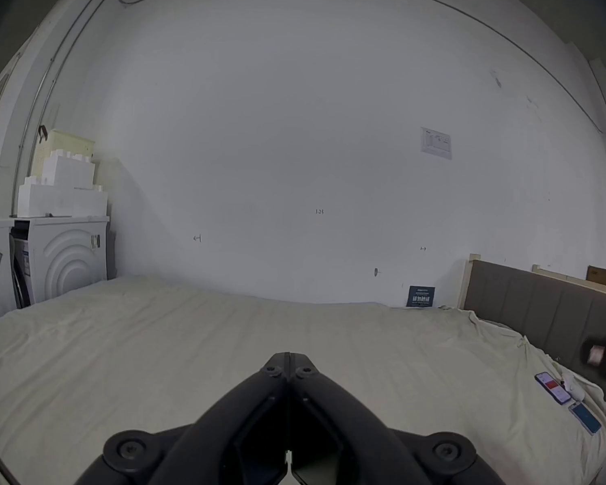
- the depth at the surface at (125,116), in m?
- 1.108m
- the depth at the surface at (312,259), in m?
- 1.182m
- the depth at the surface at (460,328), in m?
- 0.820m
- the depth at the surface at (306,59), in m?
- 1.107m
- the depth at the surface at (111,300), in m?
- 0.698m
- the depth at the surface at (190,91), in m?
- 1.110m
